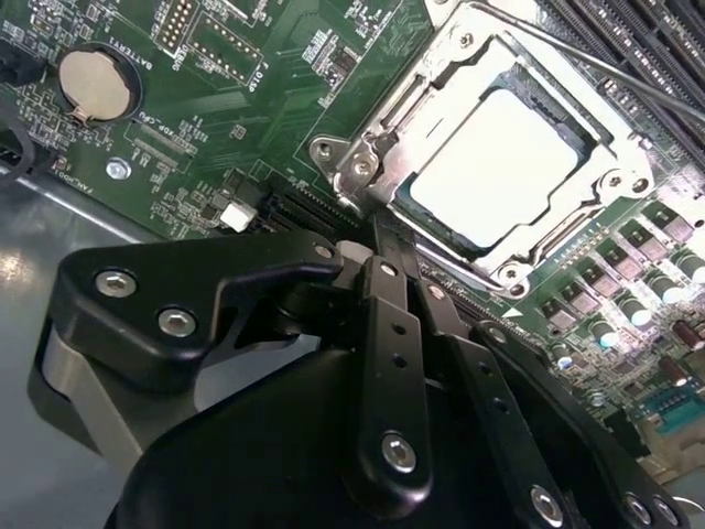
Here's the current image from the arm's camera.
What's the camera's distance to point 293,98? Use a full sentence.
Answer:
From the viewpoint of this photo, point 293,98 is 13.6 cm away.
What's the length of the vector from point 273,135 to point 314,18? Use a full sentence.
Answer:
A straight line from point 273,135 to point 314,18 would be 3.7 cm long.
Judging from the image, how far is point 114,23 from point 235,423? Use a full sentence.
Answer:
From point 114,23 to point 235,423 it is 12.2 cm.
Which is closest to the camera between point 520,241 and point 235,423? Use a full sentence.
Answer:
Comparing point 520,241 with point 235,423, the nearer to the camera is point 235,423.
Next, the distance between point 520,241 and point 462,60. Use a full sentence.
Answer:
Point 462,60 lies at a distance from point 520,241 of about 6.7 cm.
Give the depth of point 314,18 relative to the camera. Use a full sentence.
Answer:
The scene depth at point 314,18 is 12.4 cm.
